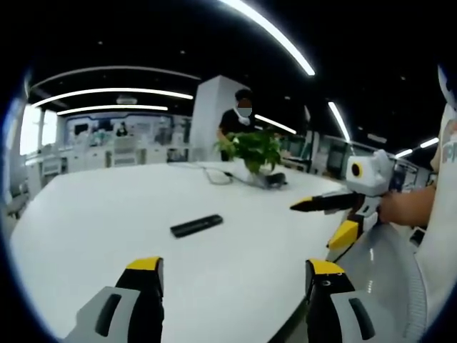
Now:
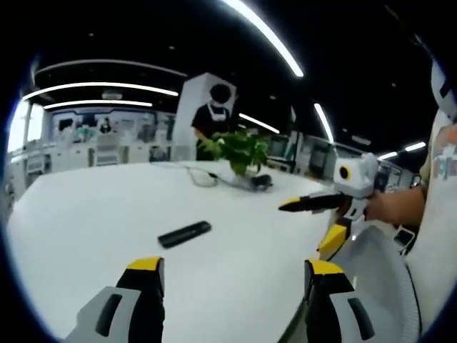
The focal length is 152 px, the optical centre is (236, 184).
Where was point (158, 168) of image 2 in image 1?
[174, 168]
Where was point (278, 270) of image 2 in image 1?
[286, 263]
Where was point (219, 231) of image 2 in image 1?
[231, 226]
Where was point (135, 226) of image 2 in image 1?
[149, 219]
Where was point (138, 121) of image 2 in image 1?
[154, 124]
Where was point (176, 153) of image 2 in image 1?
[194, 155]
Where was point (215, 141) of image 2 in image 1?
[230, 141]
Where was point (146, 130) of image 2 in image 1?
[162, 133]
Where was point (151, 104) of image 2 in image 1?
[167, 108]
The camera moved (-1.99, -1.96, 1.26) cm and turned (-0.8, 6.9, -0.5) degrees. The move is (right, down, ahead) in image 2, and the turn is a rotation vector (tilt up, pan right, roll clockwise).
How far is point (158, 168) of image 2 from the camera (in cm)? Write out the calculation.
Match in image 1: (174, 168)
Lens distortion: too large to triangulate
Depth ≈ 90.4 cm
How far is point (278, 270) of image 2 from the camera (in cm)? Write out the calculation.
Match in image 1: (286, 263)
Lens distortion: too large to triangulate
Depth ≈ 28.0 cm
